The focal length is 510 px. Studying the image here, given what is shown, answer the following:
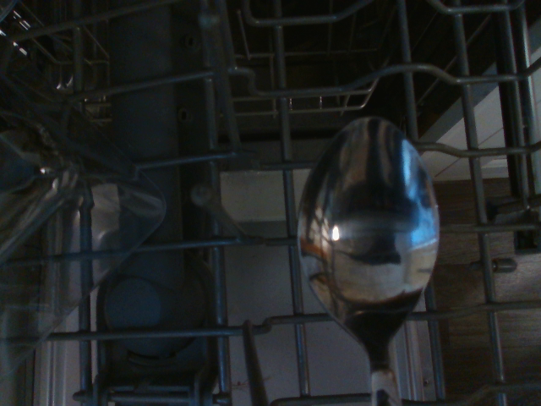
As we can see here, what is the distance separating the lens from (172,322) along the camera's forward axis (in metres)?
0.198

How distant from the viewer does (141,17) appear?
20.3 cm

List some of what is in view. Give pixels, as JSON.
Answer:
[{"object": "clear glass", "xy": [68, 227]}]

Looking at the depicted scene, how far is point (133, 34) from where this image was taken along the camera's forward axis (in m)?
0.203

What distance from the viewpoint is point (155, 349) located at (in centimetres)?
20.1

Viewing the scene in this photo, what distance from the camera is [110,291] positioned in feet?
0.651

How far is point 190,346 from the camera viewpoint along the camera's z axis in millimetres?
204
